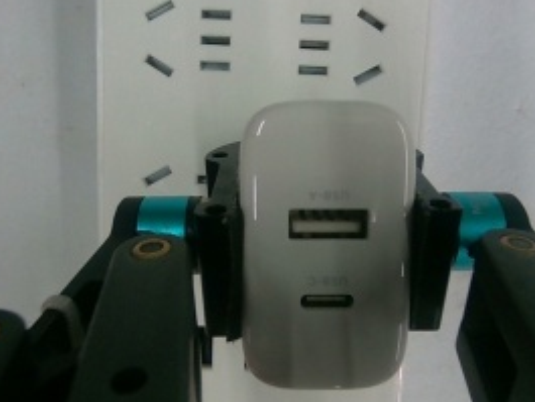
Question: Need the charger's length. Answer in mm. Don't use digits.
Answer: fifty-nine millimetres

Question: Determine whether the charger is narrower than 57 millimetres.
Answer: yes

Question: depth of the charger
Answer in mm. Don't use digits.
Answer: eighty-eight millimetres

